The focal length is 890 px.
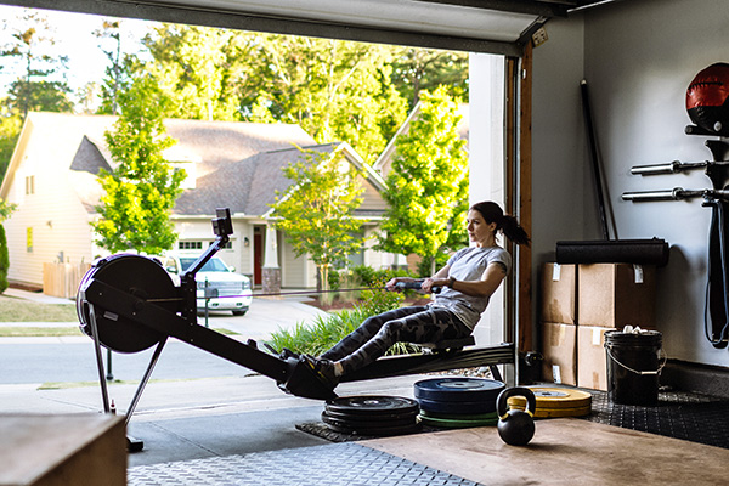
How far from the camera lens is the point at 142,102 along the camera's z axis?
1714 cm

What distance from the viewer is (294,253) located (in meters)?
22.8

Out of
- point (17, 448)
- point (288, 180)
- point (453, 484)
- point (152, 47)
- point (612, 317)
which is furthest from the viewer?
point (152, 47)

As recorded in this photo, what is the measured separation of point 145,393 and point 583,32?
4572 millimetres

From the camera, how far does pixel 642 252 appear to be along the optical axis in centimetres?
643

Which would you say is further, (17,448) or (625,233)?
(625,233)

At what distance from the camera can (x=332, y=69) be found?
26719 mm

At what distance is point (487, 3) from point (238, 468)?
3.61 meters

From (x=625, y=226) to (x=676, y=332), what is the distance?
932 mm

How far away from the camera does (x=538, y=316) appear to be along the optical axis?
6930mm

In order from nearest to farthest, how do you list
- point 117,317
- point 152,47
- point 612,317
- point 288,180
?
point 117,317, point 612,317, point 288,180, point 152,47

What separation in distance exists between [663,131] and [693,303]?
4.26ft

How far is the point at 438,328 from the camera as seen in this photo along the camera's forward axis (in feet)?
17.7

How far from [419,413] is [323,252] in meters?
14.5

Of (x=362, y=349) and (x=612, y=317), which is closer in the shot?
(x=362, y=349)

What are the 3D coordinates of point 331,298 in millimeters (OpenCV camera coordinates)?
(-770, 1273, 20609)

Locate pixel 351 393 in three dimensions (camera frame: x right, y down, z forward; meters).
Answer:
(-0.09, 1.10, 6.59)

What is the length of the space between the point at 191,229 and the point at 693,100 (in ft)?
54.2

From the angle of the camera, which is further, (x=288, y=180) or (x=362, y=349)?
(x=288, y=180)

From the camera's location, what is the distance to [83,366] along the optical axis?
12531 millimetres

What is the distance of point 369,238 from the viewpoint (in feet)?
69.5

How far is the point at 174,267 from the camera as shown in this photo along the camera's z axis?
18281mm

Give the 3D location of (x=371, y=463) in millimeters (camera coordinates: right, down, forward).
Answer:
(31, 1018, 4133)
